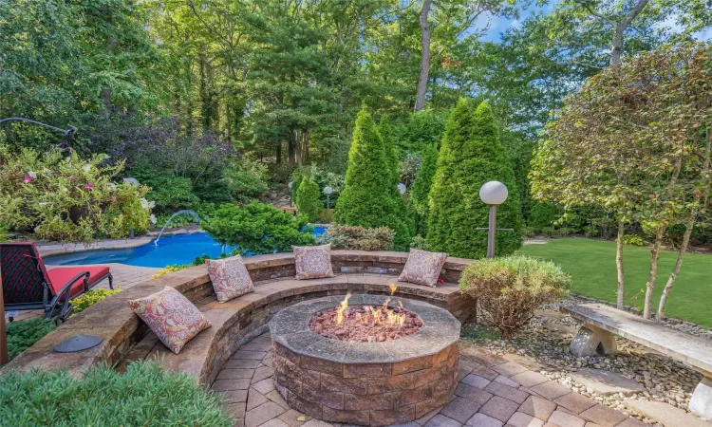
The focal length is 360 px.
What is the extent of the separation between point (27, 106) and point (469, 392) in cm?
1148

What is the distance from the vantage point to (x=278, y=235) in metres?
5.39

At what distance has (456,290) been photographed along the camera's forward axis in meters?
4.37

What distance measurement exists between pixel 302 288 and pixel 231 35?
1899 centimetres

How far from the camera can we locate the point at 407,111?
746 inches

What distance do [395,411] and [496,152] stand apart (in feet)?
15.4

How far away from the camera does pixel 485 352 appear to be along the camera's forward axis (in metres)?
3.72

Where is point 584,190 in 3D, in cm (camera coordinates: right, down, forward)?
(264, -27, 412)

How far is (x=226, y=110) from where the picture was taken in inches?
856

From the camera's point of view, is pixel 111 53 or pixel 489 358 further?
pixel 111 53

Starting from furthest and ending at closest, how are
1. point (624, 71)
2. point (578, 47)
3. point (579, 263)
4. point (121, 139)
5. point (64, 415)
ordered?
point (578, 47) → point (121, 139) → point (579, 263) → point (624, 71) → point (64, 415)

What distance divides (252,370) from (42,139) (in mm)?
11120

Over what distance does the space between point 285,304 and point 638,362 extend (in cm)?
388

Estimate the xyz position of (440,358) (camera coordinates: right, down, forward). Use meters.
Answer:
(0.65, 1.11, 2.73)

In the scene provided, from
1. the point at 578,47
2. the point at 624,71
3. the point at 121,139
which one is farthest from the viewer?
the point at 578,47

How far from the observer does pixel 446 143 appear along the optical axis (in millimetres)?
6320

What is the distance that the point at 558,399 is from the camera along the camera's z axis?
112 inches

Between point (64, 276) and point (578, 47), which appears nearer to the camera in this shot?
point (64, 276)

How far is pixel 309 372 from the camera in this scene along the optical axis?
8.57ft

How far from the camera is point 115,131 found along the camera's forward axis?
1110 centimetres

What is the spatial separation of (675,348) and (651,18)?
1513cm

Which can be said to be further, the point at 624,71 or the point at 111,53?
the point at 111,53

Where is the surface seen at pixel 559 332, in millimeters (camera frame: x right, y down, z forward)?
(2453, 1435, 4301)
